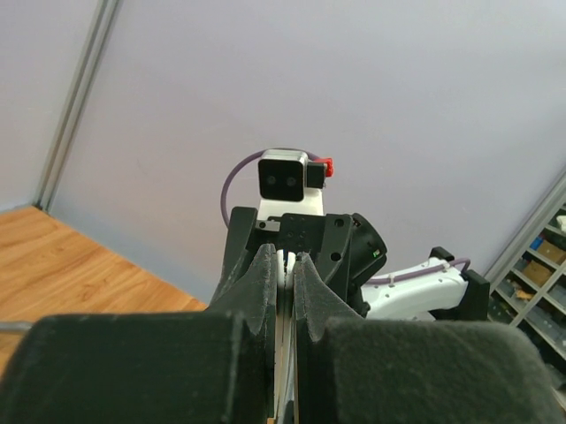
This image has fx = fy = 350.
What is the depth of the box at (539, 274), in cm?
329.6
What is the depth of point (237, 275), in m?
0.24
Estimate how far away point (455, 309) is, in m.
0.50
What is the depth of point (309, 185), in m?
0.31
